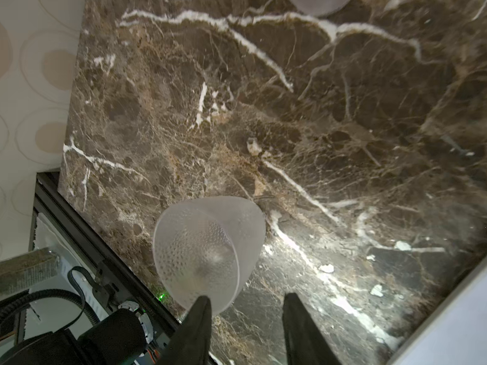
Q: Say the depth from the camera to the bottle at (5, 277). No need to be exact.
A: 313 mm
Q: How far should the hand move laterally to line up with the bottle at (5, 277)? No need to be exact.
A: left: 359 mm
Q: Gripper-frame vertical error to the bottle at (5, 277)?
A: down: 168 mm
